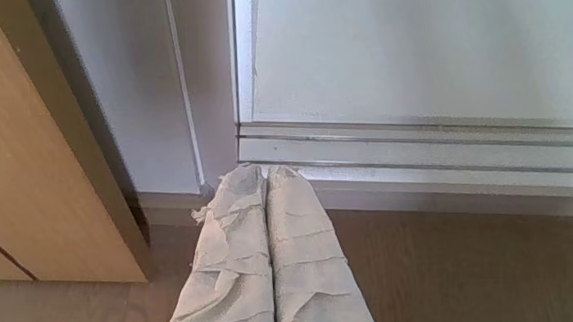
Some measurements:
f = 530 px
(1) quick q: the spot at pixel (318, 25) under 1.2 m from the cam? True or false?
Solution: true
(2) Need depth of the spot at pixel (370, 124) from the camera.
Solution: 0.752 m
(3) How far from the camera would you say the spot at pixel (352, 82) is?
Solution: 0.785 m
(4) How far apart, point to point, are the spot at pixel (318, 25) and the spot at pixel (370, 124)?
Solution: 0.185 m
